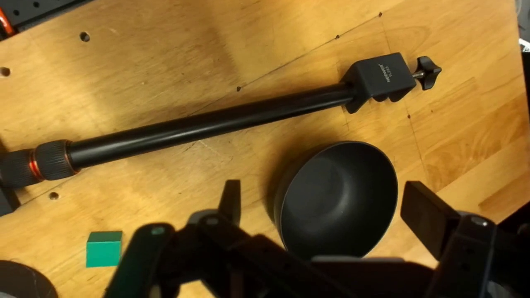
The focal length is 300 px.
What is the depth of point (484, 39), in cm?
46.1
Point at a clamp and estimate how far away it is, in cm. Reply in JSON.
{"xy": [211, 123], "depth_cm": 32.5}
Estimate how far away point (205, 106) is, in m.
0.357
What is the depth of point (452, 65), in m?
0.454
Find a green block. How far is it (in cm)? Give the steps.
Location: (103, 249)
Opposite edges: (104, 231), (104, 266)
Size in the image = 266 - 231 = 35 px
Actual size ≈ 3.9 cm
Distance from the camera = focal length × actual size / size in the image = 300 × 3.9 / 35 = 33.4 cm
